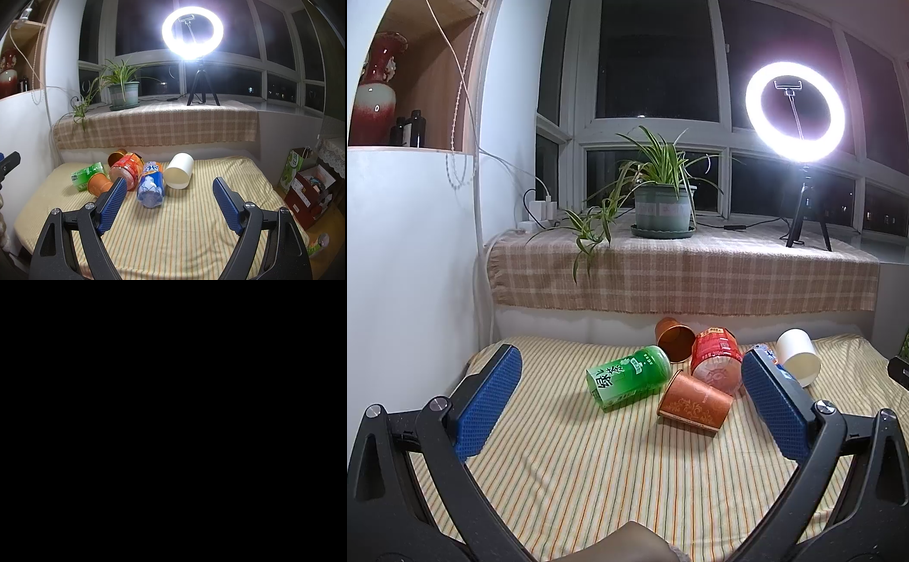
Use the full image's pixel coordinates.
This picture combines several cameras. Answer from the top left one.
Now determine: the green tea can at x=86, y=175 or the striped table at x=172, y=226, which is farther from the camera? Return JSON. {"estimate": "green tea can"}
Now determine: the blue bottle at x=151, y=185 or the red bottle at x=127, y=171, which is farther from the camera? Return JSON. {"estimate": "red bottle"}
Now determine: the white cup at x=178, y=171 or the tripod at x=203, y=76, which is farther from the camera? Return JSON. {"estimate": "tripod"}
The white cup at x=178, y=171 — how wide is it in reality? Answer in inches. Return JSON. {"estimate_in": 2.7}
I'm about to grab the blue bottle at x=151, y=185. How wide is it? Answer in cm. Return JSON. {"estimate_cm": 5.7}
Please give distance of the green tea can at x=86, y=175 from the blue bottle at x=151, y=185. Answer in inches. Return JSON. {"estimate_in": 8.6}
